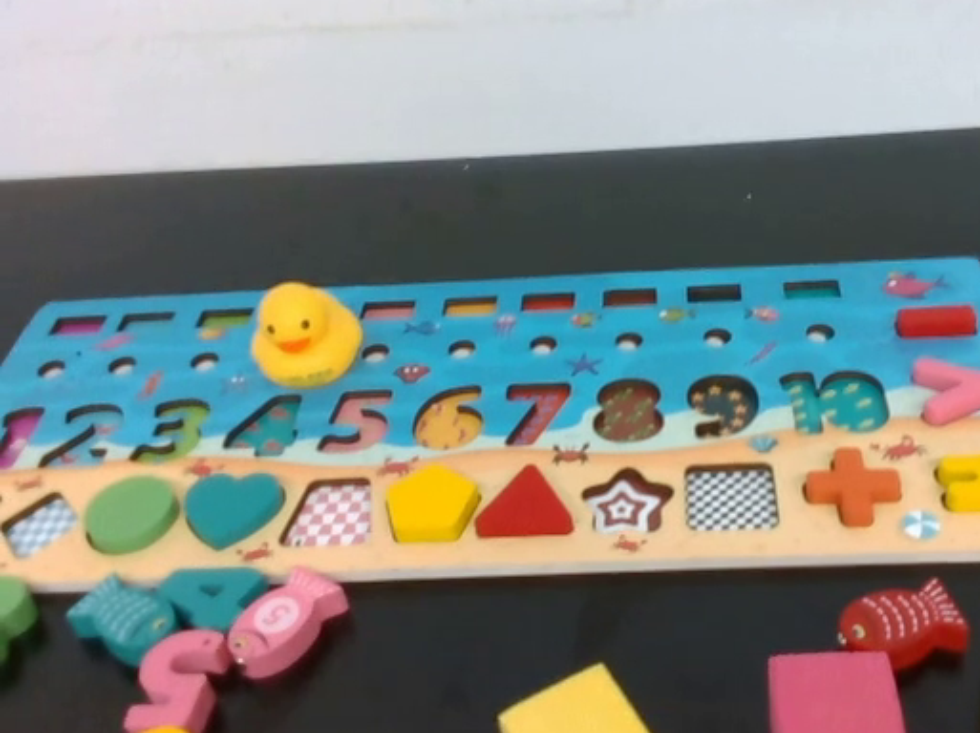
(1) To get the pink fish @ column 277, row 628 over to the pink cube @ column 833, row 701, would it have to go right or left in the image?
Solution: right
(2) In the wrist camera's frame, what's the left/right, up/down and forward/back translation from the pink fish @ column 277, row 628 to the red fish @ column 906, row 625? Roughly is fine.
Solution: right 20 centimeters, up 1 centimeter, back 3 centimeters
